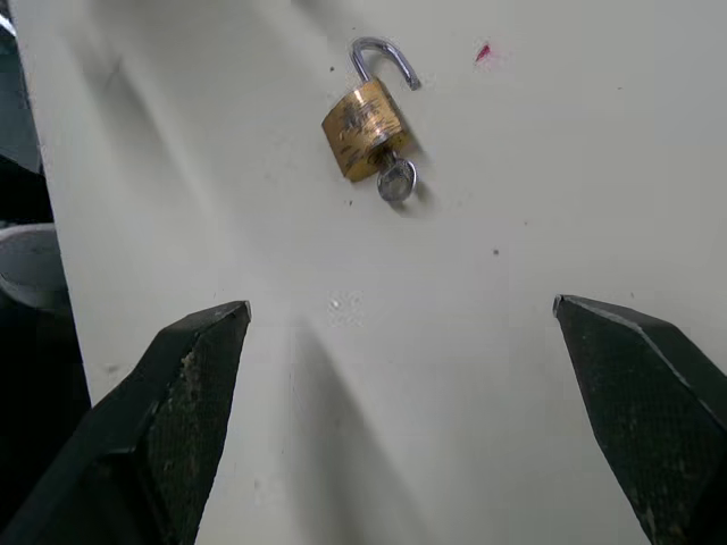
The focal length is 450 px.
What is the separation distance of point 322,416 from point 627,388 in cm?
7.6

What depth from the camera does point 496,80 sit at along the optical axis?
137 mm

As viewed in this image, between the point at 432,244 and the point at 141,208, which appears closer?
the point at 432,244

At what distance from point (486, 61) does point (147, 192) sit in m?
0.132

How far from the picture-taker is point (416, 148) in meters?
0.139

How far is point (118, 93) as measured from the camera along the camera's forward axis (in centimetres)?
19.2

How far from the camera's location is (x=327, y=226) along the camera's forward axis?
5.57 inches

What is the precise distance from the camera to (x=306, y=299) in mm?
136

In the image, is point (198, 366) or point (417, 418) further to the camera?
point (417, 418)

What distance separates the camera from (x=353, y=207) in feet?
0.460

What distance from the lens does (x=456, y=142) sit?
0.444 feet

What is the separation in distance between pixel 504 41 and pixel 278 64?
0.082 metres

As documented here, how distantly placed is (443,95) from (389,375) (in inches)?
3.48

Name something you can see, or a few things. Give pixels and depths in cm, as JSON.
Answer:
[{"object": "key", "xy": [395, 179], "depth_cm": 13.6}]

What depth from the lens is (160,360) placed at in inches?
2.71

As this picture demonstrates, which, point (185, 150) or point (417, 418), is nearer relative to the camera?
point (417, 418)

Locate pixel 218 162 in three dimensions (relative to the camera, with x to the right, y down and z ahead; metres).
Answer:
(-0.052, -0.041, 0.166)

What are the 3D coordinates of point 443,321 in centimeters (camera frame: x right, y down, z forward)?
(2.3, 1.4, 12.0)
